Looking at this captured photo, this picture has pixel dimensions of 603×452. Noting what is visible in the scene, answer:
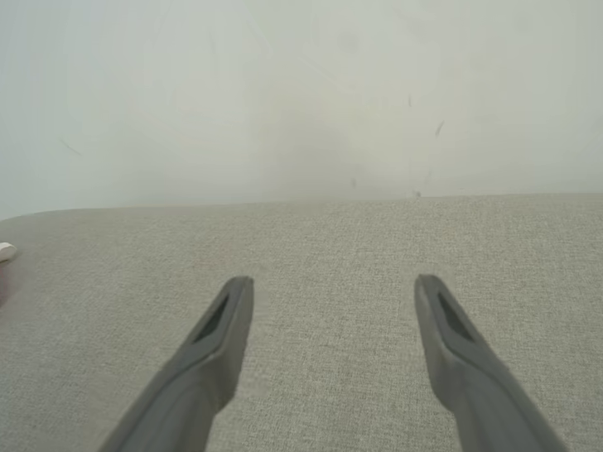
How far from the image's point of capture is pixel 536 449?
5.7cm

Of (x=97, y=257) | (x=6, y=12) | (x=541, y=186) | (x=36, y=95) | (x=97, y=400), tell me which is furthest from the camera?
(x=36, y=95)

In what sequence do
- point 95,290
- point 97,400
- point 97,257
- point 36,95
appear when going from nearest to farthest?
point 97,400 → point 95,290 → point 97,257 → point 36,95

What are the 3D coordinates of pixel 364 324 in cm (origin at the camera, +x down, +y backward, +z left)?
(6.3, -25.3, -4.0)

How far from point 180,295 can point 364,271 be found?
0.141 meters

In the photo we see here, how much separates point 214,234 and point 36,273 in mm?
171

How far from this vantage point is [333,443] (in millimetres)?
197

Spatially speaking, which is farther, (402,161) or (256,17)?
(402,161)

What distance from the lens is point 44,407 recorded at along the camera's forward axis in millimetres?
261

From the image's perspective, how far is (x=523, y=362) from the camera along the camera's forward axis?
0.671 feet

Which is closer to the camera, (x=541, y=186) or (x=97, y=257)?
(x=97, y=257)

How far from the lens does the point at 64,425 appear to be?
0.246m

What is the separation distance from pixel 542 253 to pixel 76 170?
0.709 m

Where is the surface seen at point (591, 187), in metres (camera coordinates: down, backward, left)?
(-0.049, -0.469, -0.361)

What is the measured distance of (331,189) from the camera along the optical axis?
0.589 metres

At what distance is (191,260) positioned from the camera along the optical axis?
1.174 ft

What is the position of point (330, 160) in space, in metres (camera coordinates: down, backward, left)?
(-0.090, -0.558, -0.040)

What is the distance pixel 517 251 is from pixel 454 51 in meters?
0.257

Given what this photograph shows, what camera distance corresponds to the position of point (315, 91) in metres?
0.505

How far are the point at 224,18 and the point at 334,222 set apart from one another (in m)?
0.290

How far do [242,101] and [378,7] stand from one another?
0.208 meters

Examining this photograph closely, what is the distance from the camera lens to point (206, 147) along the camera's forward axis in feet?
1.990
